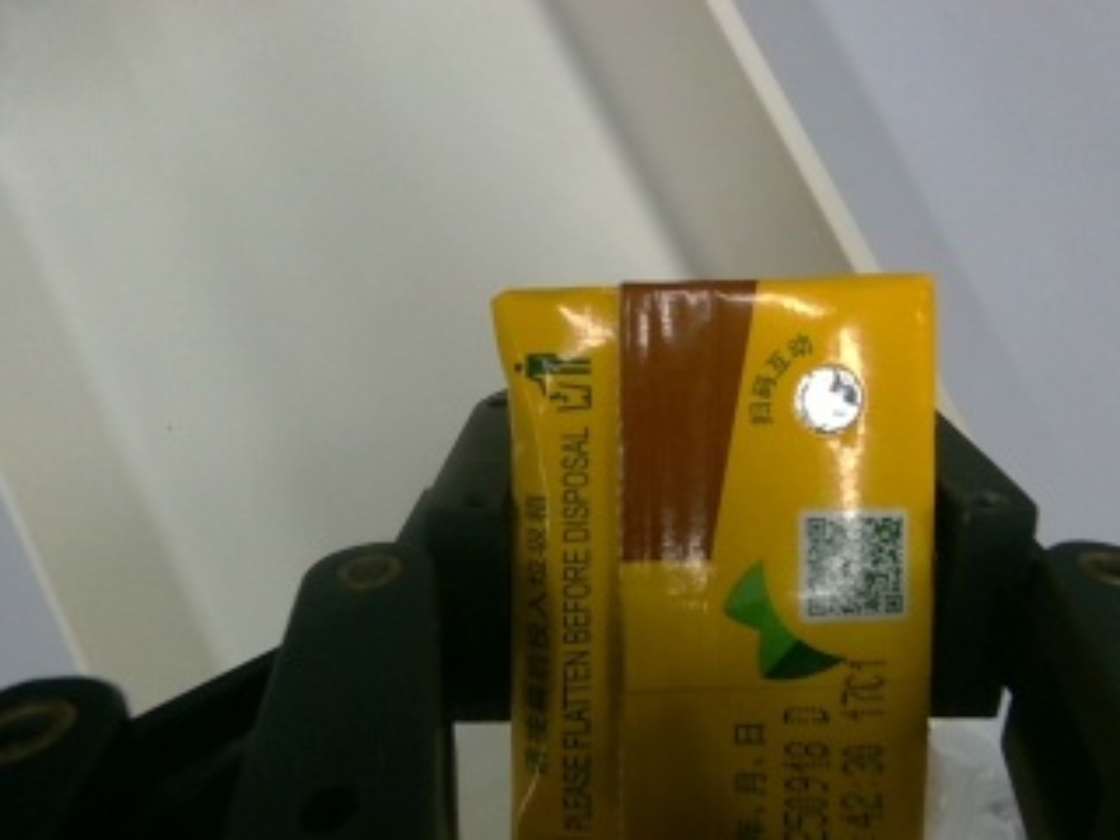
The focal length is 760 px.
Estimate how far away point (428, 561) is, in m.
0.07
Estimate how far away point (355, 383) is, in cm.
22.3
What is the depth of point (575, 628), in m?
0.08
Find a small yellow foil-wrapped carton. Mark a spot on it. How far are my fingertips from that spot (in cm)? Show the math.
Where the fingertips would meet: pixel (713, 463), depth ~ 11.2 cm
Small yellow foil-wrapped carton: pixel (722, 400), depth ~ 7.5 cm
Ahead = object depth - fingertip depth = 7.5 - 11.2 = -3.7 cm
Right of the fingertips ~ -0.2 cm
Down from the fingertips ~ -0.8 cm
Straight-line distance = sqrt(ahead**2 + right**2 + down**2) = sqrt((-3.7)**2 + (-0.2)**2 + (-0.8)**2) = 3.8 cm
